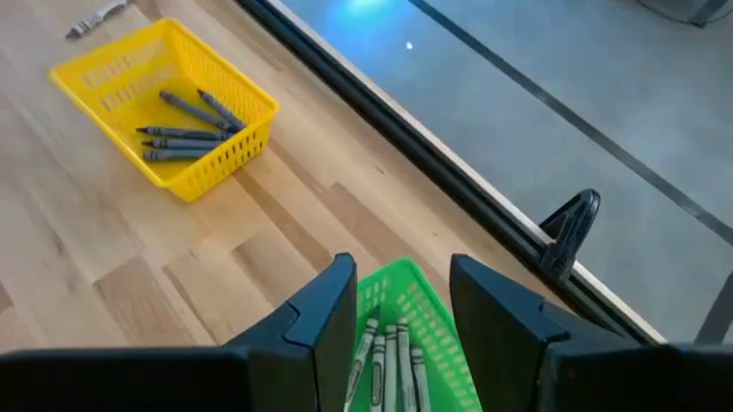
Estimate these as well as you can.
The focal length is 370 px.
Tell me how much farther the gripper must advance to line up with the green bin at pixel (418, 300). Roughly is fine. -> 13 cm
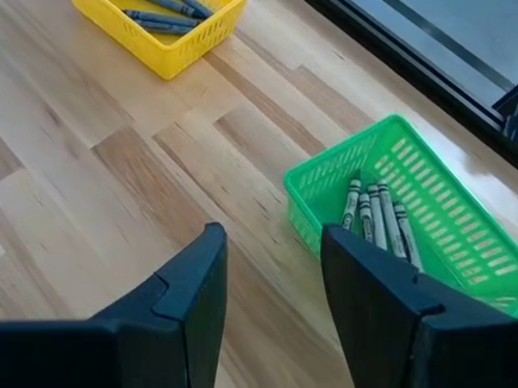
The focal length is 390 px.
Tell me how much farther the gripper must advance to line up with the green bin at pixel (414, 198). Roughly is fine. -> 18 cm
